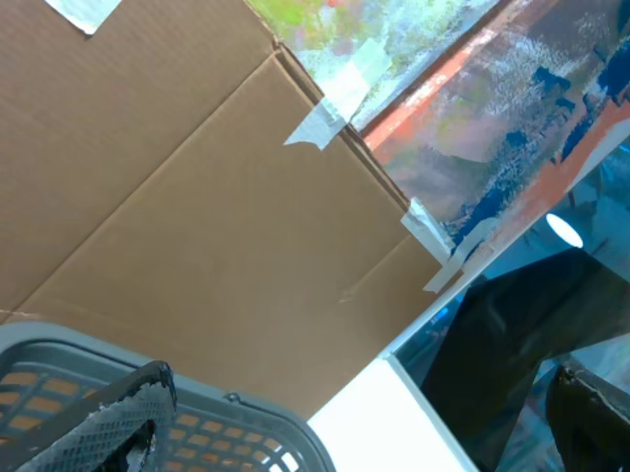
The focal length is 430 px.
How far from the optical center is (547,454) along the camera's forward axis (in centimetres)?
70.2

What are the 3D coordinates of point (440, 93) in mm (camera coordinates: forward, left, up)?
(571, -173, 196)

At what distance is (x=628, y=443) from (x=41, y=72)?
17.90 inches

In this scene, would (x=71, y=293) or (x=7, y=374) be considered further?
(x=71, y=293)

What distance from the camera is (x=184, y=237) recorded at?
53.2 cm

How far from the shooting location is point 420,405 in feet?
2.669

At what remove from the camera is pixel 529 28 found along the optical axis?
0.568 metres

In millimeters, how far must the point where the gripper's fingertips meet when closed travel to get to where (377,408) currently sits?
838

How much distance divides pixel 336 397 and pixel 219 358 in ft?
1.080

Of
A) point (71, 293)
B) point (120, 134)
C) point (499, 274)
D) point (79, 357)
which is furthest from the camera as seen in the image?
point (499, 274)

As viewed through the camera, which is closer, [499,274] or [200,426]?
[200,426]

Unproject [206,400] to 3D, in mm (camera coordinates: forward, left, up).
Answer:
(495, 121, -186)

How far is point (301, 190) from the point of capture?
22.15 inches

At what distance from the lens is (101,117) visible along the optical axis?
41.8 centimetres

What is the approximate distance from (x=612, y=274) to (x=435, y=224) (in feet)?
1.294

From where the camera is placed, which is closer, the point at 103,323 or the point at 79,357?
the point at 79,357

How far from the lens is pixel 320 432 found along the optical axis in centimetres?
91.0

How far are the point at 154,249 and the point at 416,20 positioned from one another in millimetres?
414

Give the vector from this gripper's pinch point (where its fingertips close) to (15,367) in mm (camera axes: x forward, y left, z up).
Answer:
(272, 249, -73)

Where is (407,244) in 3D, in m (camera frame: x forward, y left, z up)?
(0.714, -0.158, -0.014)

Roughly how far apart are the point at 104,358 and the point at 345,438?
60.6cm

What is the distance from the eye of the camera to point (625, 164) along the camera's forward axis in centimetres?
239.2

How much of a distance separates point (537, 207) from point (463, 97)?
0.361 meters

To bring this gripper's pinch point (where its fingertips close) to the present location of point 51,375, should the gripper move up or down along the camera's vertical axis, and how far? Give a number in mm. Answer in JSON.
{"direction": "down", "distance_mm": 89}

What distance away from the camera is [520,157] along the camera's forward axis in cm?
71.4

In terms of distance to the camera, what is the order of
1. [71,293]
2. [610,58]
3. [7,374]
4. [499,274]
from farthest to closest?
[499,274] → [610,58] → [71,293] → [7,374]

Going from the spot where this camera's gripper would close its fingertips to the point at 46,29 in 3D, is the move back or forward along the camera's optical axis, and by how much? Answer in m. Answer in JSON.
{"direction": "forward", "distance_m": 0.270}
